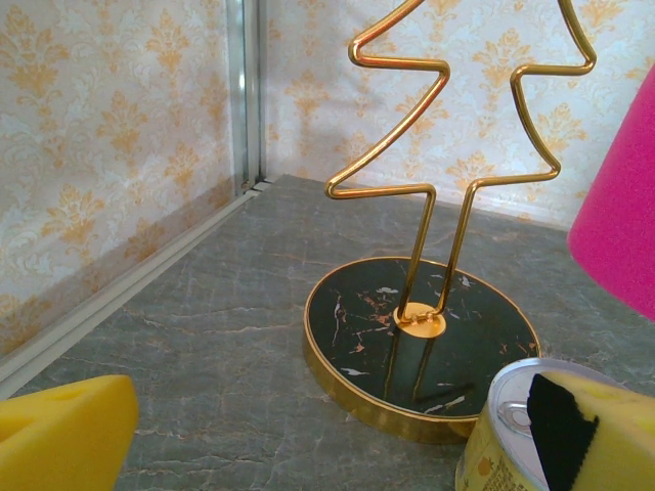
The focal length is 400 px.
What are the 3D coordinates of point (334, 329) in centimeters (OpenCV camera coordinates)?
(0.7, 5.3, 25.8)

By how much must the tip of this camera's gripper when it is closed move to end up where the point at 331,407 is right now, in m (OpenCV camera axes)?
(0.004, 0.058, 0.137)

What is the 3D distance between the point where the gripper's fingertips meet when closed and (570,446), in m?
0.050

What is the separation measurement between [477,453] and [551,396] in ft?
0.351

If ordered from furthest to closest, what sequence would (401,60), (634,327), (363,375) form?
(634,327) > (363,375) > (401,60)

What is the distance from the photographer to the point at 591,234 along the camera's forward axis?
106 millimetres

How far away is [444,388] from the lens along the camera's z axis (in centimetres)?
22.4

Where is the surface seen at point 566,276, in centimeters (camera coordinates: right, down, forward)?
(22.3, 2.8, 36.5)

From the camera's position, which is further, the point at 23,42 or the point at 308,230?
the point at 308,230

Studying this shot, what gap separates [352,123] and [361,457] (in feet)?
1.298

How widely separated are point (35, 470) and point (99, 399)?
0.018 meters

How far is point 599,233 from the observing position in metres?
0.104

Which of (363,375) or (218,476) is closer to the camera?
(218,476)

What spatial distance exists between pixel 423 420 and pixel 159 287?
8.57 inches

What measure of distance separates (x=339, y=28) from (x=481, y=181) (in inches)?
12.65

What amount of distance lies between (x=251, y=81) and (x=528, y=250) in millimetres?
376

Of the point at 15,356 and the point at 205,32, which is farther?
the point at 205,32

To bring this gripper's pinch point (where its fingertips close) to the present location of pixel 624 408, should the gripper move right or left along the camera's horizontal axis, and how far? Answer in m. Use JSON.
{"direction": "right", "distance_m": 0.052}

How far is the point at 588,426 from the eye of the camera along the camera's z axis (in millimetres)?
71

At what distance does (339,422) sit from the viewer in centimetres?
22.2

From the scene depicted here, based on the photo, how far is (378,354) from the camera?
9.54 inches

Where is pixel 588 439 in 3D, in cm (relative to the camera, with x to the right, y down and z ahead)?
(4.8, 3.5, 7.1)

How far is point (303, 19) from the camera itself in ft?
1.533

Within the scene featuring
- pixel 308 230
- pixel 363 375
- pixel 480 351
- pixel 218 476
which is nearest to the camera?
pixel 218 476

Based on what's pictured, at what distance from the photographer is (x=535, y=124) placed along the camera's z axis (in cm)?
42.9

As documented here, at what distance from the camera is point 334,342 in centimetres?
24.9

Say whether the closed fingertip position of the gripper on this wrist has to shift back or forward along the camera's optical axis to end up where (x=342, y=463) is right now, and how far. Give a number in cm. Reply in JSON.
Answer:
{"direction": "forward", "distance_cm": 10.9}
